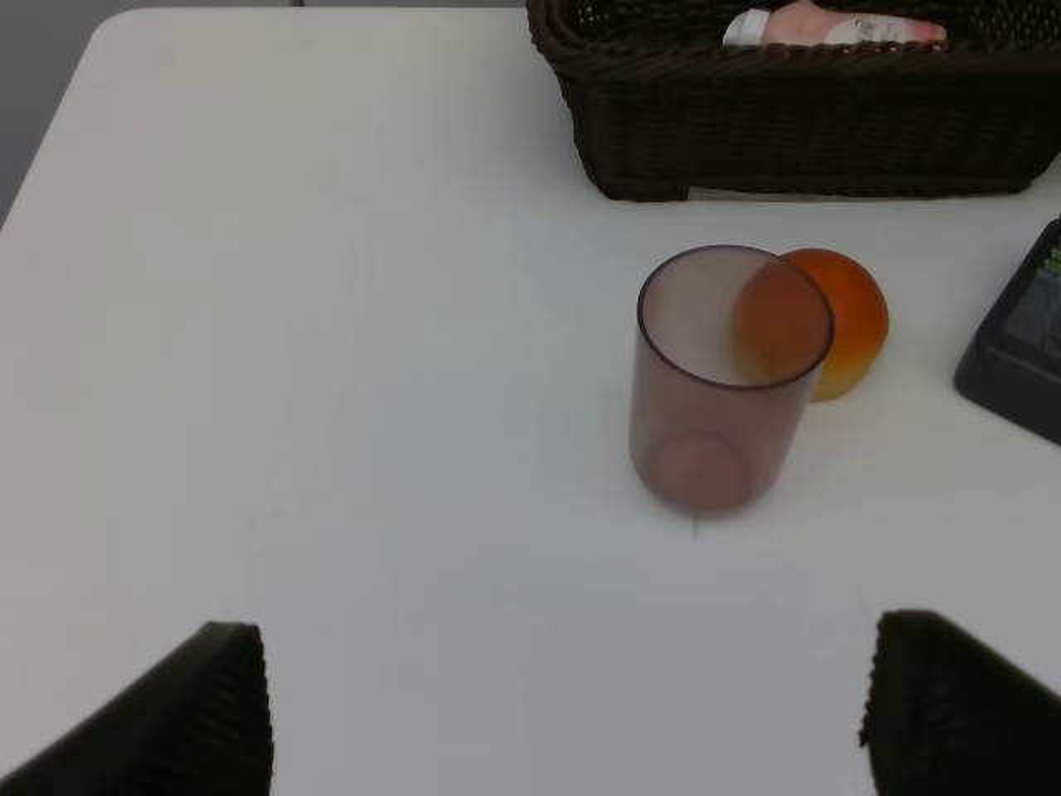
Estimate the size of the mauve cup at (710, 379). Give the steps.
Actual span ≈ 11.0 cm
Edges: (662, 500), (762, 251)
Apparent span = √((762 - 662)² + (500 - 251)²) = 268 px
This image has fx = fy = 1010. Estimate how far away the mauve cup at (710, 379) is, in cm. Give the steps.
Depth = focal length × actual span / apparent span = 1010 × 11.0 / 268 = 41.5 cm
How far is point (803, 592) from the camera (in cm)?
40.6
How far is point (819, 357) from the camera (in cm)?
34.4
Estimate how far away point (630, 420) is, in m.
0.419
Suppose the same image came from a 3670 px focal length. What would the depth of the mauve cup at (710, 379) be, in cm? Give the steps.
Depth = focal length × actual span / apparent span = 3670 × 11.0 / 268 = 150.6 cm
